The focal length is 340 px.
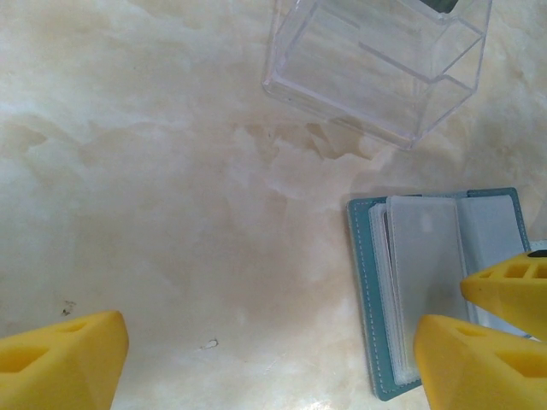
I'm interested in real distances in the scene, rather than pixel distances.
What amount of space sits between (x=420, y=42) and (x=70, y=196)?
0.245m

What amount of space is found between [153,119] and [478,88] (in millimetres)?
250

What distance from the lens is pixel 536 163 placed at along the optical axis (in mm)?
279

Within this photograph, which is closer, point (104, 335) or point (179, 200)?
point (104, 335)

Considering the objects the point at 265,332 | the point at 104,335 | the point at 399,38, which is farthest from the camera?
the point at 399,38

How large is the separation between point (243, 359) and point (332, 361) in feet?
0.157

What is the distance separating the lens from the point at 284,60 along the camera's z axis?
0.608 feet

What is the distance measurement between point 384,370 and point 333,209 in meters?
0.086

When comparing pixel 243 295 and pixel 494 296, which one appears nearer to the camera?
pixel 243 295

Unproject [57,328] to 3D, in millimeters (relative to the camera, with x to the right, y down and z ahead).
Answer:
(-50, 29, 79)

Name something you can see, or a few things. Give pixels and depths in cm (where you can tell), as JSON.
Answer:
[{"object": "clear plastic stand", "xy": [376, 60]}, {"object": "marble-look table", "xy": [154, 189], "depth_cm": 14.4}]

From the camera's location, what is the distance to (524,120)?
0.282 m

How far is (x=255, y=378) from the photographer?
0.148 m

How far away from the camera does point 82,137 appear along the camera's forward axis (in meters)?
0.135

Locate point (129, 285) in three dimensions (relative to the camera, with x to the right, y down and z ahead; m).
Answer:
(-0.055, 0.031, 0.133)

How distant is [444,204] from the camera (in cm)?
20.4

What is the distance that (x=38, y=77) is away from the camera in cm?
13.2

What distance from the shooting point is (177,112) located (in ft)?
0.506
